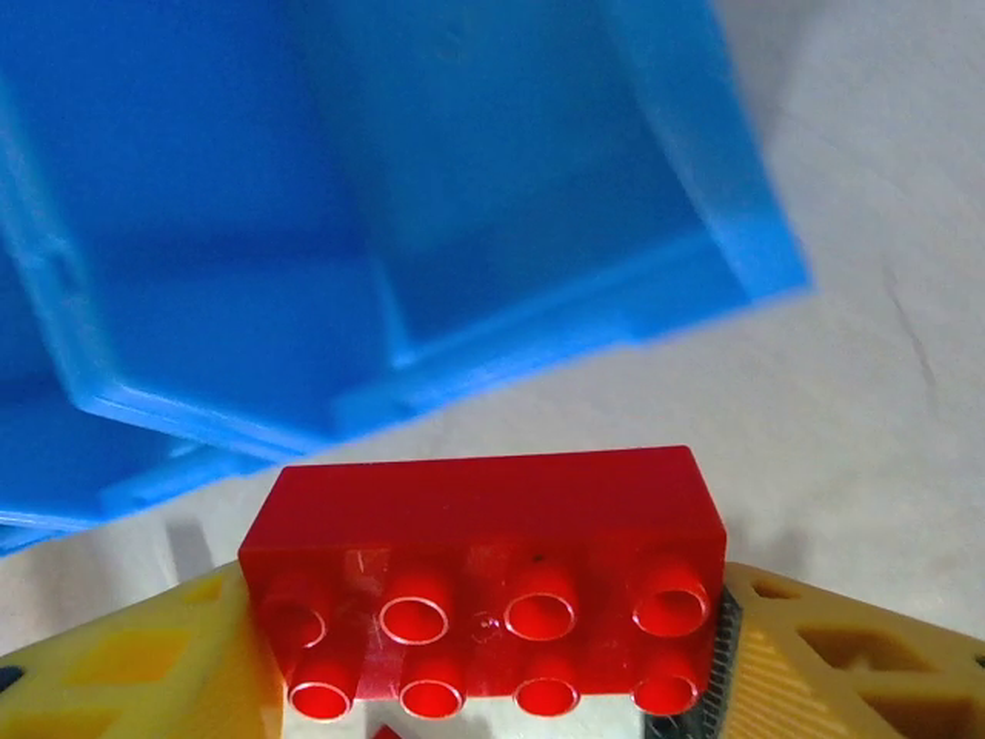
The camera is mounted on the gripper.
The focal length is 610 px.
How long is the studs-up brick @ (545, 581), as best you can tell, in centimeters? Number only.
6.0
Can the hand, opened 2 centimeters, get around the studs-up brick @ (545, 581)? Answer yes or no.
No
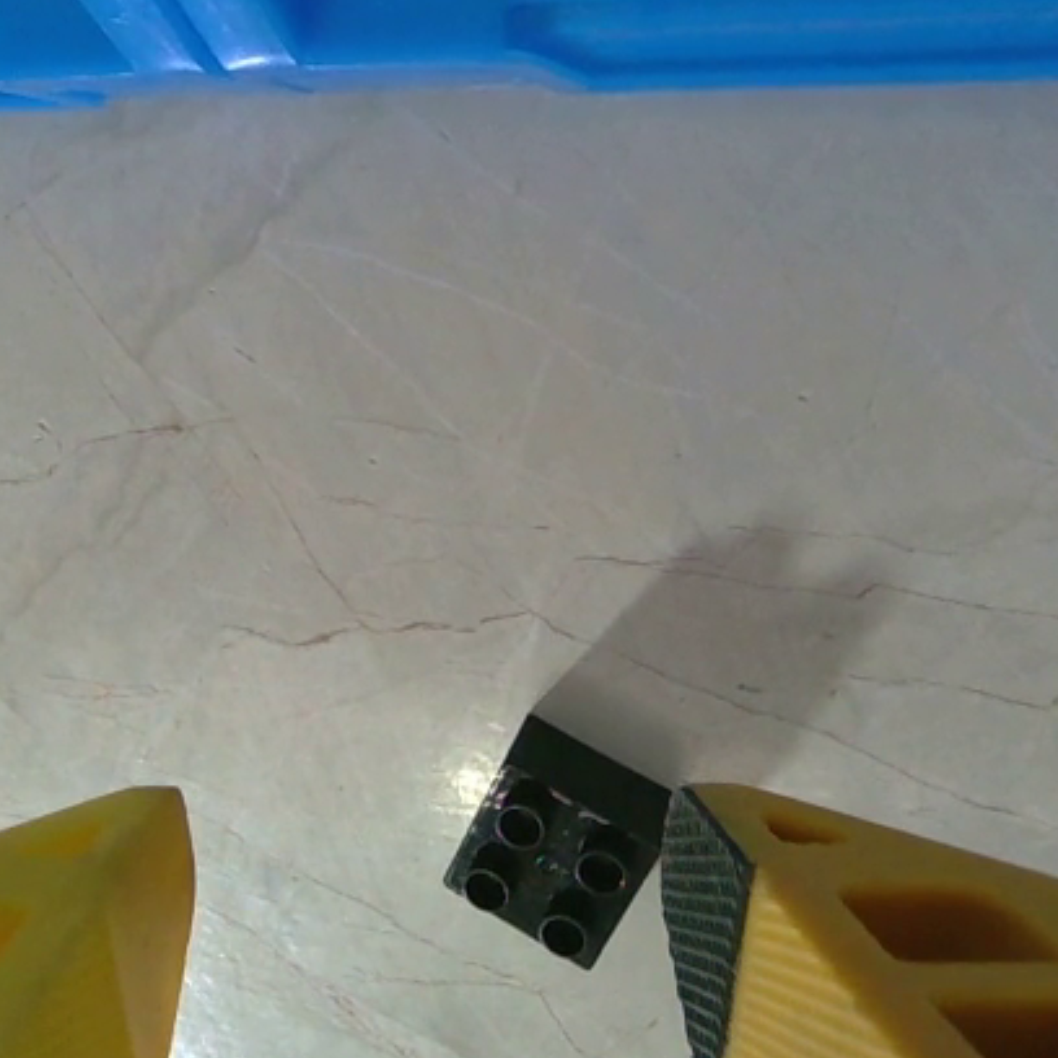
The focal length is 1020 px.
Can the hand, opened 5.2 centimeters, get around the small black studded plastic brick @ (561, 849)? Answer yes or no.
Yes
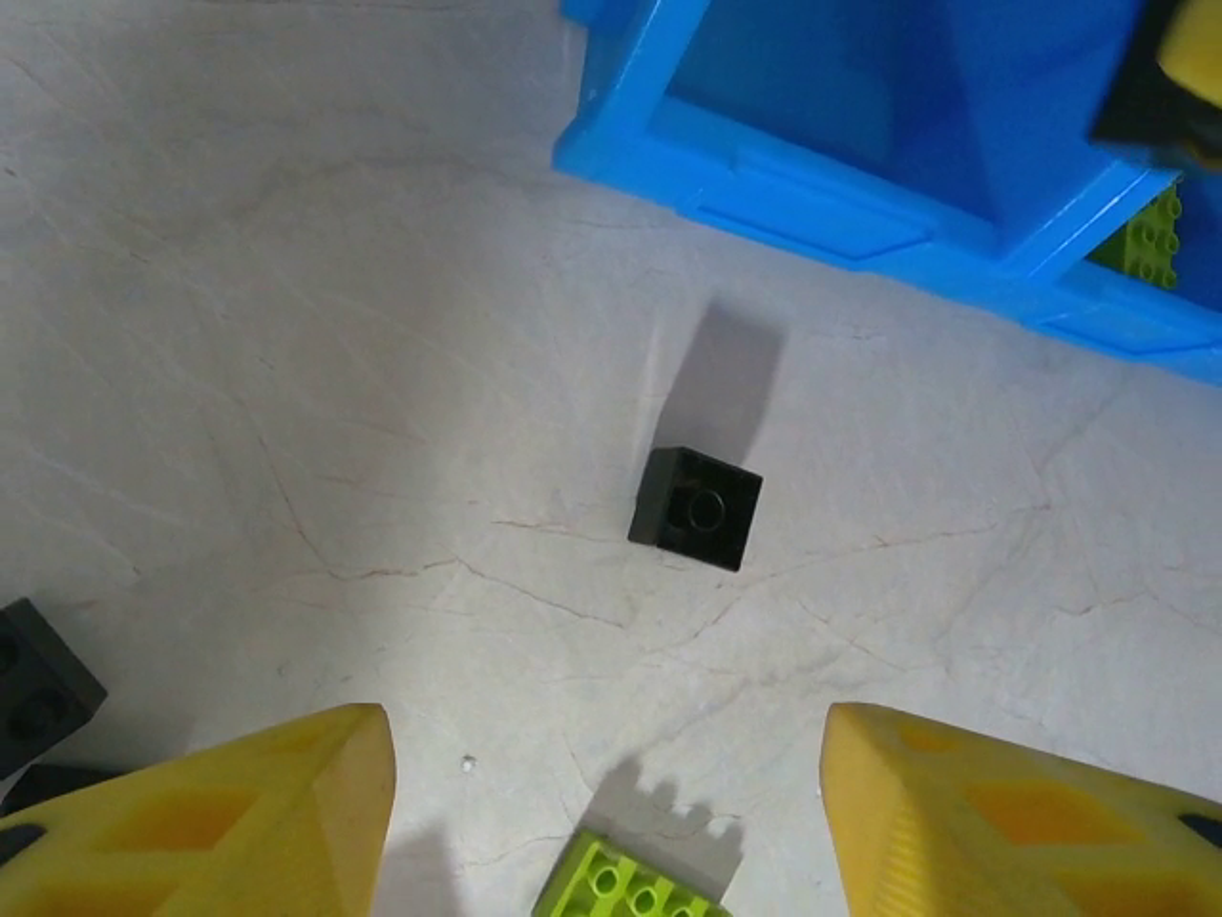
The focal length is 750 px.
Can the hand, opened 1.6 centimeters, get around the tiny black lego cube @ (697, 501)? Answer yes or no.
No
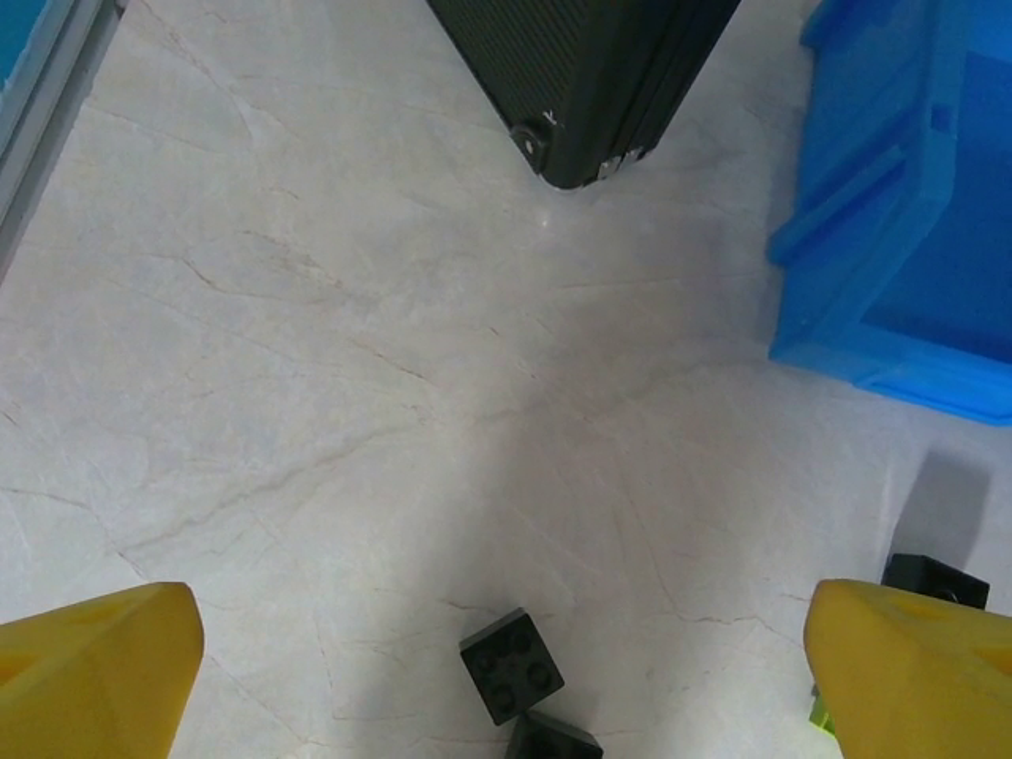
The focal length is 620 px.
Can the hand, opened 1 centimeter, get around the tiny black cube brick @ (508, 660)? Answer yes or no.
No
